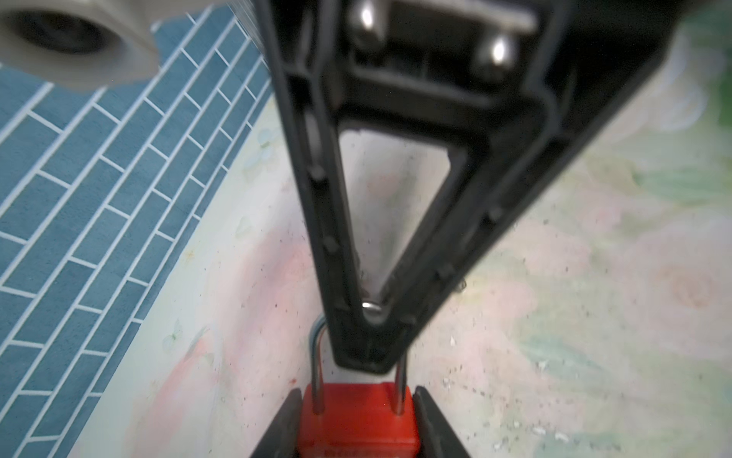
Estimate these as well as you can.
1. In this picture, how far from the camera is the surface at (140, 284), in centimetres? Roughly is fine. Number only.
47
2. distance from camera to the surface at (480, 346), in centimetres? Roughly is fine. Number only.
21
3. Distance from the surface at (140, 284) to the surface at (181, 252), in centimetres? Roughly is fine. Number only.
9
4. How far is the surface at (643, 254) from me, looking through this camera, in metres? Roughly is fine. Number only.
0.19
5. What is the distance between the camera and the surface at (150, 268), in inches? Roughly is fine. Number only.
19
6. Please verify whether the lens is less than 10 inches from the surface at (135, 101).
No
